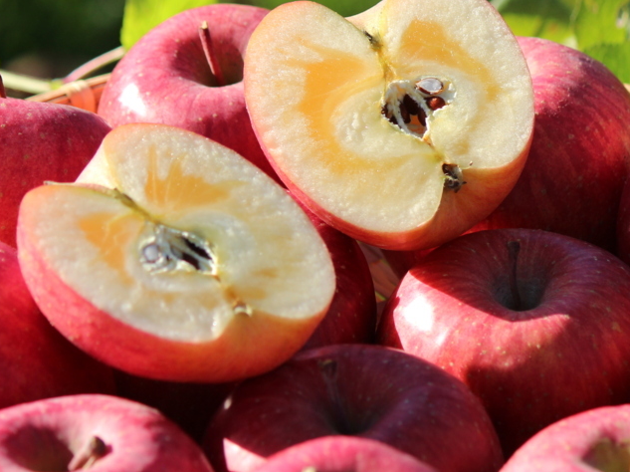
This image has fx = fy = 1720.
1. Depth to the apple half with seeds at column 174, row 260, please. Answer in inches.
Approximately 16.8 in.
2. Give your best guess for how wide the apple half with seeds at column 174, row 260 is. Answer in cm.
About 7.9 cm.
